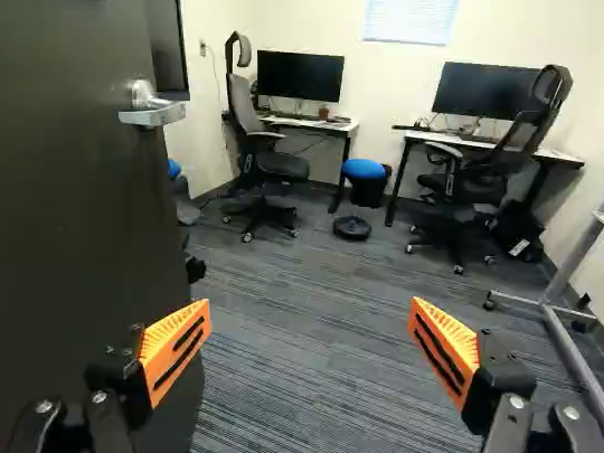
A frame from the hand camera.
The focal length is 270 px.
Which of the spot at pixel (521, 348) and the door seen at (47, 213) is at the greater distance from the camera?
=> spot at pixel (521, 348)
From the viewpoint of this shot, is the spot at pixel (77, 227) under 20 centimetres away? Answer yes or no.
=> no
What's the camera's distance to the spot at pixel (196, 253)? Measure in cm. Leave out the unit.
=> 181.5
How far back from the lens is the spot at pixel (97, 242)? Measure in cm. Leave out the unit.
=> 42.1
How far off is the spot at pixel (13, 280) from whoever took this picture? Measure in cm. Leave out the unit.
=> 28.5
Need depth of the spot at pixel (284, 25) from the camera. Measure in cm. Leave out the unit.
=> 258.3
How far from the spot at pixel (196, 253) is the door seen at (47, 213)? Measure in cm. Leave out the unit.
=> 155.6
